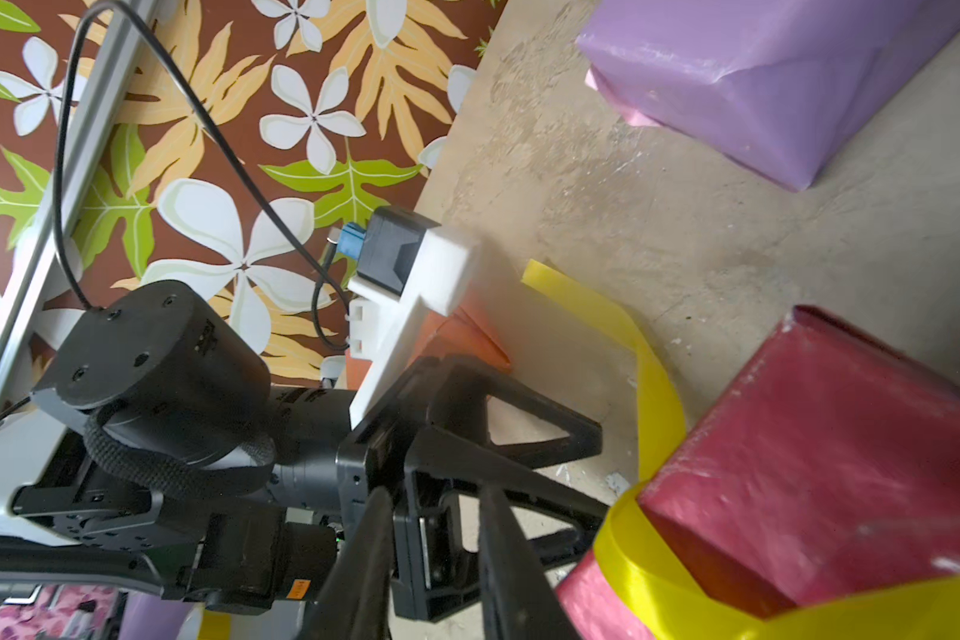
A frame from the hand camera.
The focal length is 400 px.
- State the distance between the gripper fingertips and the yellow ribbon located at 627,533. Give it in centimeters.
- approx. 6.8 centimeters
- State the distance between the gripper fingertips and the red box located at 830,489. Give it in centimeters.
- approx. 9.4 centimeters
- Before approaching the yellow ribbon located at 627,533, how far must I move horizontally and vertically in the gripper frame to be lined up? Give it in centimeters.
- right: 5.9 centimeters; down: 3.1 centimeters
